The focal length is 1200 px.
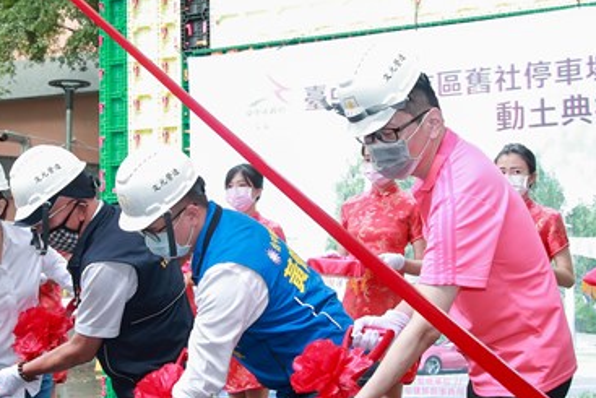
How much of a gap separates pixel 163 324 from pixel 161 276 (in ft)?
0.57

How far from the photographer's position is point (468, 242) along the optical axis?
3.43m

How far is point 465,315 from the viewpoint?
3605 mm

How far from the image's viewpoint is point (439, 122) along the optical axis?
3.71 m

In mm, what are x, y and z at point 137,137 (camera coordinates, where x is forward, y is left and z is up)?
(9865, 1330, 511)

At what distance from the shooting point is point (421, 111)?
3687 millimetres

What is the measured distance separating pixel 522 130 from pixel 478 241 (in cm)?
517

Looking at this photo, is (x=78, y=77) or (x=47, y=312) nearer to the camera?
(x=47, y=312)

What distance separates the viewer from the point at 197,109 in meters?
2.14

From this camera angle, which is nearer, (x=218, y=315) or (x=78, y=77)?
(x=218, y=315)

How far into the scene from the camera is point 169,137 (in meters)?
9.69

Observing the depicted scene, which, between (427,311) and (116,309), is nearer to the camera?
(427,311)

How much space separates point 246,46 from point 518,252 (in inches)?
245

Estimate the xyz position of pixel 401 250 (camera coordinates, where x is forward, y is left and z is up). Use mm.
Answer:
(6685, -572, -288)

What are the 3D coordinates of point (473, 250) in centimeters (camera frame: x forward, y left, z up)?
(342, -49, -15)

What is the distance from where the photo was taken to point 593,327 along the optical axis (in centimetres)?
819

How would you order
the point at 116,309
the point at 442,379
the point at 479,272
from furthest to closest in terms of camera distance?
the point at 442,379
the point at 116,309
the point at 479,272

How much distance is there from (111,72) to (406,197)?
400cm

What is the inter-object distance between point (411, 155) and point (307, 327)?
0.64 meters

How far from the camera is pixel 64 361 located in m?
4.24

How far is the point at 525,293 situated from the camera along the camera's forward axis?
139 inches

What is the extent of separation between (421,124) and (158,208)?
0.85m

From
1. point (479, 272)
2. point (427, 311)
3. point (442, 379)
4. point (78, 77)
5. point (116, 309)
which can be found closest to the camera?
point (427, 311)
